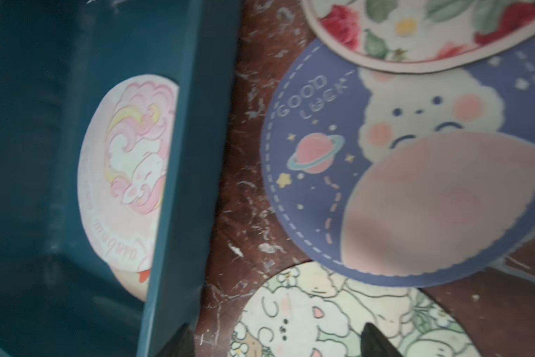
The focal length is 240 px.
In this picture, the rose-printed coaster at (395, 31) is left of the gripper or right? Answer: Easy: right.
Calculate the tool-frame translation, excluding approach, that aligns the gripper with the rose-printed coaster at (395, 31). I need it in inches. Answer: Go 3.1 inches to the right and 4.3 inches up.
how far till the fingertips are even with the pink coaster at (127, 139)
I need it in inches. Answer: Approximately 6.6 inches.
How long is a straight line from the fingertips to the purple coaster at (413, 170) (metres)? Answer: That's about 0.125 metres.
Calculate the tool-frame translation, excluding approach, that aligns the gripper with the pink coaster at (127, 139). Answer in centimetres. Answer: The in-plane displacement from the gripper axis to the pink coaster at (127, 139) amounts to 14.5 centimetres to the left and 3.4 centimetres up.
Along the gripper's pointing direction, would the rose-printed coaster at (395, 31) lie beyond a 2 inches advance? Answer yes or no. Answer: Yes
